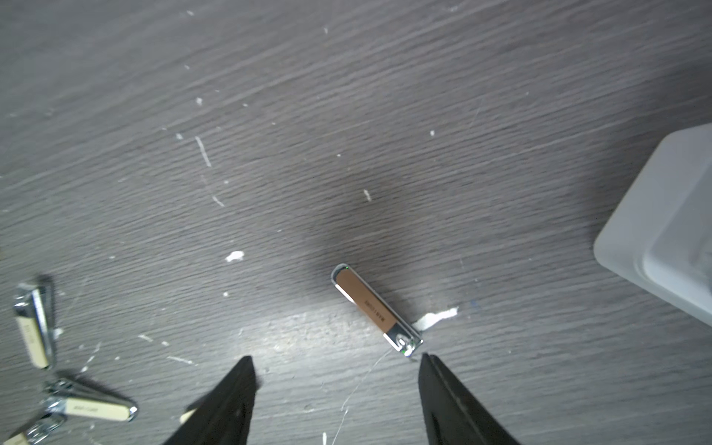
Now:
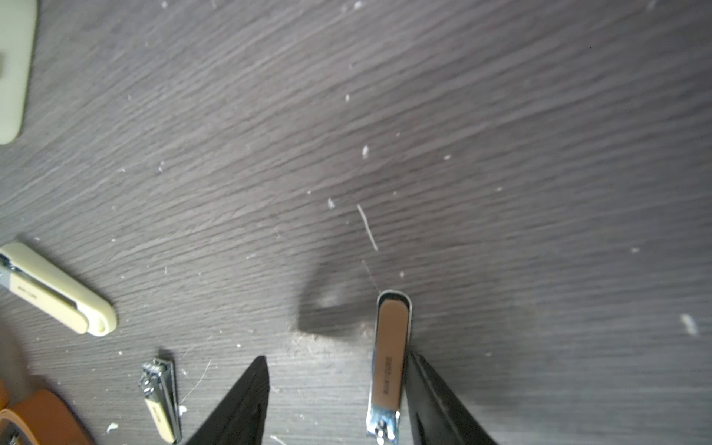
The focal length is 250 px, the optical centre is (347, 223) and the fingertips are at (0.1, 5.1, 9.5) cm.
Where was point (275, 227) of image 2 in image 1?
[141, 156]
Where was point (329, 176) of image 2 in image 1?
[177, 117]
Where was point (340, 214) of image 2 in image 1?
[185, 143]
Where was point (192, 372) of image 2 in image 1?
[70, 291]
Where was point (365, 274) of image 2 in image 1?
[204, 184]
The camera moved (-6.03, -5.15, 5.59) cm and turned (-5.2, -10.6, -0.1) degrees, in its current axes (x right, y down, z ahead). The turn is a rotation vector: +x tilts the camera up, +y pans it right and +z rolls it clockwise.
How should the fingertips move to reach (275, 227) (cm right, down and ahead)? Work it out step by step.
In image 1: (141, 156)
Lens distortion: small
Without the rotation = (141, 156) rotated by (5.2, 10.6, 0.1) degrees = (205, 140)
Shift in y = 140 - 227 = -87 px
Pixels from centre = 140 - 223 = -83 px
Depth = (focal length * move down - pixels from centre * move ahead) / shift = (250 * (-5.15) - (-83) * 5.59) / (-87) = (-1287.5 - (-463.97)) / (-87) = -823.53 / (-87) = 9.5 cm
Right of the camera = (x - centre x) * depth / focal length = (275 - 347) * 9.5 / 250 = -2.7 cm
Down from the camera = (y - centre y) * depth / focal length = (227 - 223) * 9.5 / 250 = 0.2 cm
Offset = (right, down, depth) - fingertips = (-2.7, 0.2, 9.5) - (0.1, 5.1, 9.5) = (-2.8, -4.9, 0.0) cm
Would the fingertips close on that exact spot? no
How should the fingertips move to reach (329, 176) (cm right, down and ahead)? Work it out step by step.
In image 1: (177, 117)
Lens distortion: small
Without the rotation = (177, 117) rotated by (5.2, 10.6, 0.1) degrees = (233, 101)
Shift in x = 233 - 329 = -96 px
Pixels from centre = 233 - 347 = -114 px
Depth = (focal length * move right - pixels from centre * move ahead) / shift = (250 * (-6.03) - (-114) * 5.59) / (-96) = (-1507.5 - (-637.26)) / (-96) = -870.24 / (-96) = 9.1 cm
Right of the camera = (x - centre x) * depth / focal length = (329 - 347) * 9.1 / 250 = -0.7 cm
Down from the camera = (y - centre y) * depth / focal length = (176 - 223) * 9.1 / 250 = -1.7 cm
Offset = (right, down, depth) - fingertips = (-0.7, -1.7, 9.1) - (0.1, 5.1, 9.5) = (-0.8, -6.8, -0.4) cm
Would the fingertips close on that exact spot? no
